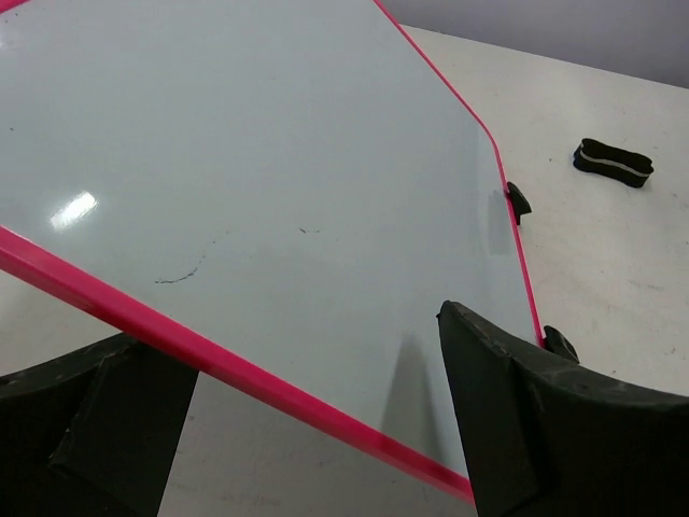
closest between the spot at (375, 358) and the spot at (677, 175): the spot at (375, 358)
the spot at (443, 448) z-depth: 13.6 centimeters
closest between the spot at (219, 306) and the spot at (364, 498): the spot at (219, 306)
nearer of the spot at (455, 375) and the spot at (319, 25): the spot at (455, 375)
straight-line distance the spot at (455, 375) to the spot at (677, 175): 48.5 centimeters
